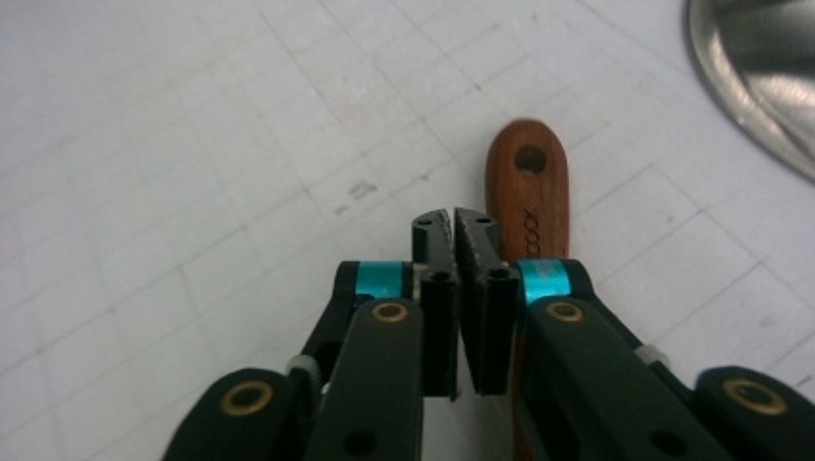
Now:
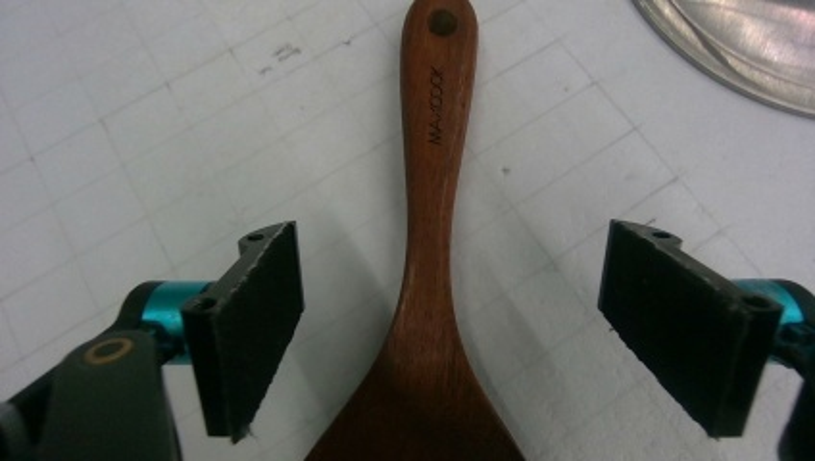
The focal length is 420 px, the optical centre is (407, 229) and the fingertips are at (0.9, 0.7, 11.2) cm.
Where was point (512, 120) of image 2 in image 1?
[612, 256]
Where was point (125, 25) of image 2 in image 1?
[206, 169]
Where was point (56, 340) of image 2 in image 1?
out of view
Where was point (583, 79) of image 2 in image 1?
[688, 207]
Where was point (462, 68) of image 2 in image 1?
[557, 208]
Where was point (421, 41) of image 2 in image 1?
[510, 180]
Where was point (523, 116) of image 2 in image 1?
[625, 251]
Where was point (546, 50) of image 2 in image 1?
[641, 177]
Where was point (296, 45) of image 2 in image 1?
[373, 181]
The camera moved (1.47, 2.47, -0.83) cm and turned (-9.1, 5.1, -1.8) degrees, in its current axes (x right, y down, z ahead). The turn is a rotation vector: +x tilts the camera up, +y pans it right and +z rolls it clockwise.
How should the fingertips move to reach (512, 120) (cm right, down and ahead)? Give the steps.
Match in image 1: (612, 256)
Lens distortion: small
With the camera's turn undone = (612, 256) rotated by (9.1, -5.1, 1.8) degrees = (568, 195)
Disparity in y = 195 - 120 = 75 px
Pixels from centre = 195 - 229 = -34 px
Depth = (focal length × move down - pixels from centre × move ahead) / disparity = (420 × 2.47 - (-34) × (-0.83)) / 75 = (1037.4 - 28.22) / 75 = 1009.18 / 75 = 13.5 cm
Right of the camera = (x - centre x) × depth / focal length = (512 - 407) × 13.5 / 420 = 3.4 cm
Down from the camera = (y - centre y) × depth / focal length = (120 - 229) × 13.5 / 420 = -3.5 cm
From the fingertips = (right, down, depth) - fingertips = (3.4, -3.5, 13.5) - (0.9, 0.7, 11.2) = (2.5, -4.2, 2.3) cm
Between the fingers? no
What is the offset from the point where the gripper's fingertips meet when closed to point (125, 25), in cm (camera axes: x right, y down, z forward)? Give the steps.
Match in image 1: (206, 169)
Lens distortion: small
With the camera's turn undone = (206, 169) rotated by (9.1, -5.1, 1.8) degrees = (152, 86)
Disparity in y = 86 - 25 = 61 px
Pixels from centre = 86 - 229 = -143 px
Depth = (focal length × move down - pixels from centre × move ahead) / disparity = (420 × 2.47 - (-143) × (-0.83)) / 61 = (1037.4 - 118.69) / 61 = 918.71 / 61 = 15.1 cm
Right of the camera = (x - centre x) × depth / focal length = (125 - 407) × 15.1 / 420 = -10.1 cm
Down from the camera = (y - centre y) × depth / focal length = (25 - 229) × 15.1 / 420 = -7.3 cm
From the fingertips = (right, down, depth) - fingertips = (-10.1, -7.3, 15.1) - (0.9, 0.7, 11.2) = (-11.0, -8.0, 3.9) cm
Between the fingers? no
